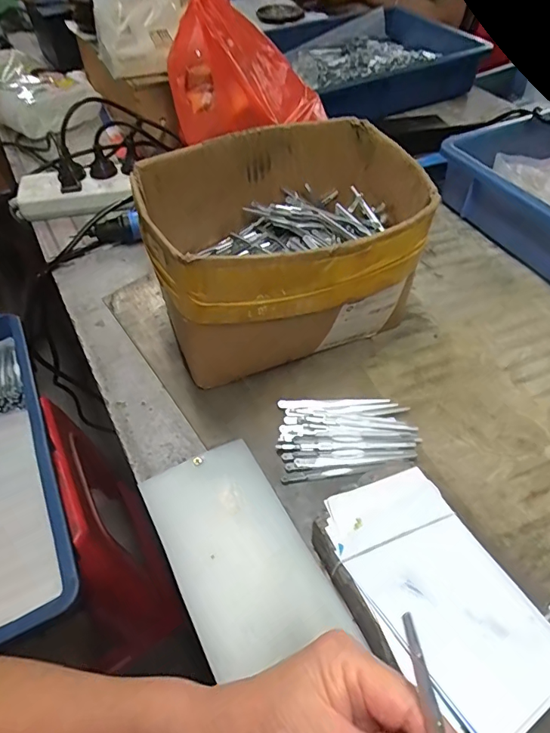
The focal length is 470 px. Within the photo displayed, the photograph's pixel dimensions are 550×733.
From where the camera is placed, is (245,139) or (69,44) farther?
(69,44)

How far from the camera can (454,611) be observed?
0.940ft

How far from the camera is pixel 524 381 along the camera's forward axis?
454 mm

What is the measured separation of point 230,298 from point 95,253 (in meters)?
0.306

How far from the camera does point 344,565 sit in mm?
308

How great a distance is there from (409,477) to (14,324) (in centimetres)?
56.7

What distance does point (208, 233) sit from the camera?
0.509m

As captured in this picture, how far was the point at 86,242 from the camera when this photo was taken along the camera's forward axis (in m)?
0.571

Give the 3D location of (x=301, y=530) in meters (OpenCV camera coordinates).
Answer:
(0.020, 0.125, 0.357)

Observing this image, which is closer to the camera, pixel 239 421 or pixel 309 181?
pixel 239 421

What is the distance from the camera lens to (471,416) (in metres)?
0.430

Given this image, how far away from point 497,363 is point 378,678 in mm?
347

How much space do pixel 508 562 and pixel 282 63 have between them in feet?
1.820

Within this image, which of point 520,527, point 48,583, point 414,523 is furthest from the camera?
point 48,583

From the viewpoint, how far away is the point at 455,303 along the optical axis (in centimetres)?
52.5

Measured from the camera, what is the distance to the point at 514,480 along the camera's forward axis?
1.274ft

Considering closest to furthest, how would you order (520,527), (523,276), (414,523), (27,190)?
(414,523), (520,527), (523,276), (27,190)

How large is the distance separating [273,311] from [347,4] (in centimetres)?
120.2

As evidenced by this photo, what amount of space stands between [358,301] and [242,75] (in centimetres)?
29.9

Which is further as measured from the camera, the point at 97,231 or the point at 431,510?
the point at 97,231

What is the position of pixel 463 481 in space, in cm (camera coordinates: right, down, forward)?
(15.7, 9.6, 38.9)

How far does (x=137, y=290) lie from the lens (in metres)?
0.536

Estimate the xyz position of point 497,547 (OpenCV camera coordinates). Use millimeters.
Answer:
(168, 137, 355)
